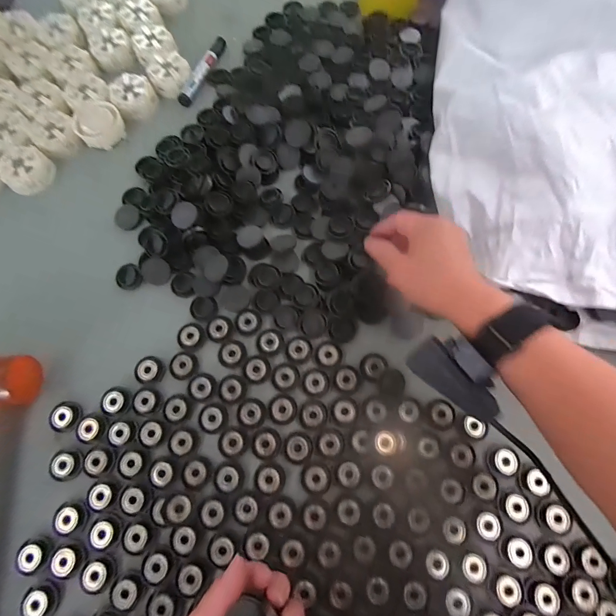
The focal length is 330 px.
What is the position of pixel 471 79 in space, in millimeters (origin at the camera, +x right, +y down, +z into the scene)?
(192, -268, 393)

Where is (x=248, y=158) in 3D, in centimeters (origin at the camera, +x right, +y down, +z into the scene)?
(-7.9, -19.8, 44.1)

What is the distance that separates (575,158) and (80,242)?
2.657ft

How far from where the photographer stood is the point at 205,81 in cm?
50.2

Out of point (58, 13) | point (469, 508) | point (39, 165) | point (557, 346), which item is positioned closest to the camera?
point (557, 346)

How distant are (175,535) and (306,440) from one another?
155 mm

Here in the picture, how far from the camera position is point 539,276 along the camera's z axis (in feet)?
0.973

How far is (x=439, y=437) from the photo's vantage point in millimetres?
350

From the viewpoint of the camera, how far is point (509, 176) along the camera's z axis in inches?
13.46

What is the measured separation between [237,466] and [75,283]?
59.7cm

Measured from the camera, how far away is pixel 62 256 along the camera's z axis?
0.665m

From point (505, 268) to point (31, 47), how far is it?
0.727m

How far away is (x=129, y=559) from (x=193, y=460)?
10.4 cm

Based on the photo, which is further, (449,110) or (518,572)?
(449,110)

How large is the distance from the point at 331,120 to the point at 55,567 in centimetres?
59.6

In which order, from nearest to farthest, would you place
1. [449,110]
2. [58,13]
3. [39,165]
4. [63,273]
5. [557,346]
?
[557,346] → [449,110] → [39,165] → [58,13] → [63,273]

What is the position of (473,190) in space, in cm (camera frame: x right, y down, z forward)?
(17.7, -12.5, 35.7)

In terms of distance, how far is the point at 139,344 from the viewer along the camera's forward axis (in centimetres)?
45.4

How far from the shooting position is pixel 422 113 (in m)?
0.471

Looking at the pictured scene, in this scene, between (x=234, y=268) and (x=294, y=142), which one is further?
(x=294, y=142)

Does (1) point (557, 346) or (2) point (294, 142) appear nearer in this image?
(1) point (557, 346)

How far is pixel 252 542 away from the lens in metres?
0.324

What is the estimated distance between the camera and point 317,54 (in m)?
0.510
